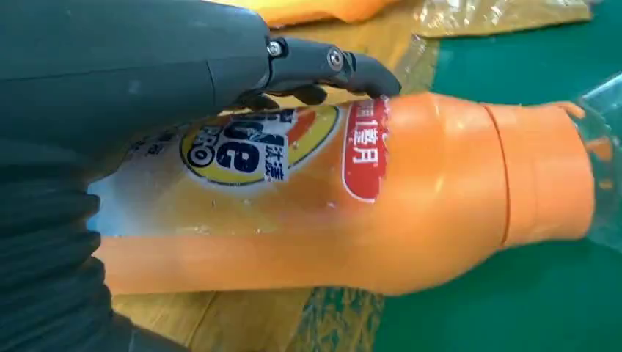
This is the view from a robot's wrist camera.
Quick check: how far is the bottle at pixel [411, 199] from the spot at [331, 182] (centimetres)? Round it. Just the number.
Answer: 4
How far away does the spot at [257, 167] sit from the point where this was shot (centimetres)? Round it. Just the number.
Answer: 15
